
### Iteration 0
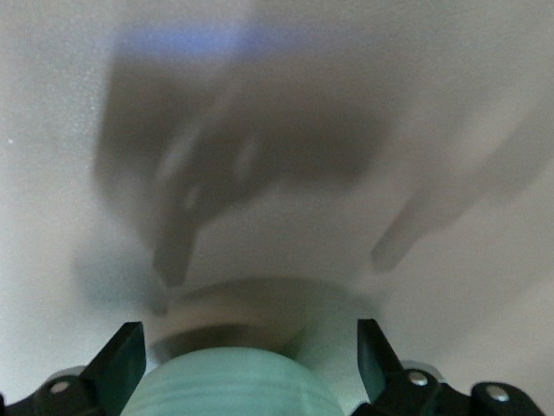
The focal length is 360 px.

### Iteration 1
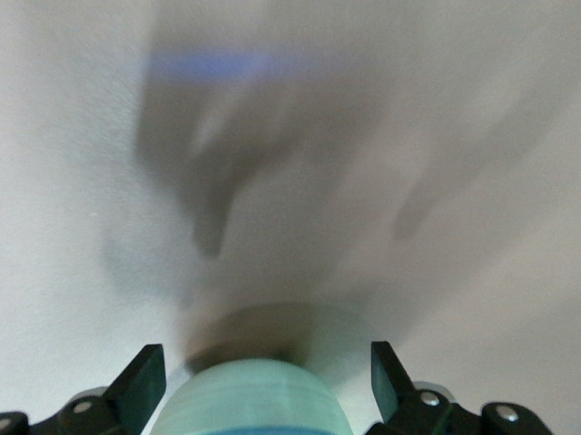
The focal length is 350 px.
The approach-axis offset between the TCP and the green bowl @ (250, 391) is 2.3cm.
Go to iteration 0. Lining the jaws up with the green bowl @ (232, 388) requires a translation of 0.7cm to the left and 1.8cm down.
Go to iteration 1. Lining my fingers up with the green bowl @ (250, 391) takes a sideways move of 1.2cm to the left.
